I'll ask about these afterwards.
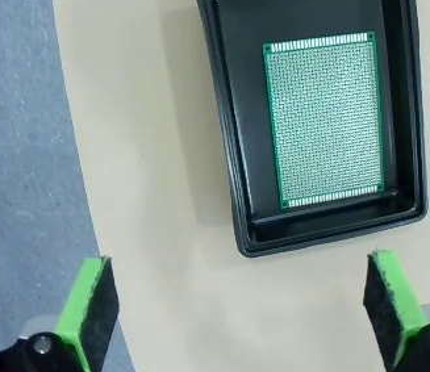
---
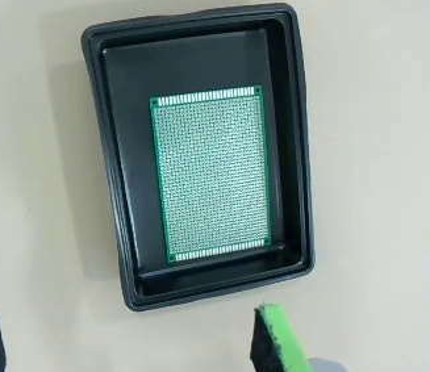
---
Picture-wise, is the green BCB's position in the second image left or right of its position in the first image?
left
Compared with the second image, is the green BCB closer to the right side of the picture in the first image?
yes
